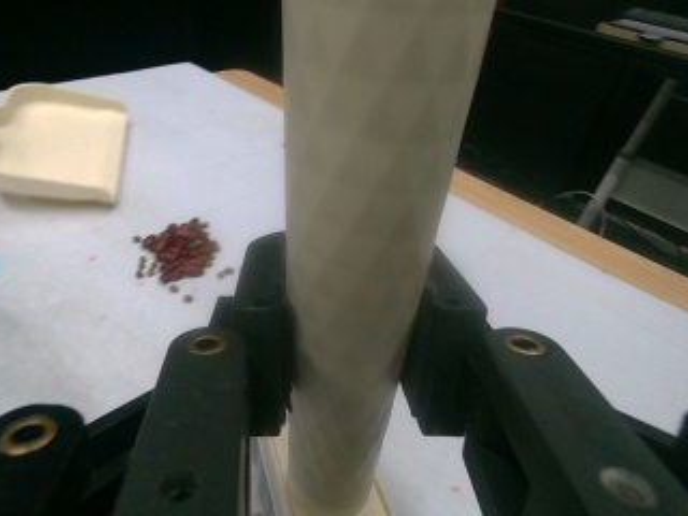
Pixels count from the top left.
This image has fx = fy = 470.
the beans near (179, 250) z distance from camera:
0.332 m
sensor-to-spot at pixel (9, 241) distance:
0.307 m
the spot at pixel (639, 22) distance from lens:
1.125 m
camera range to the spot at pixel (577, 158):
1.646 m
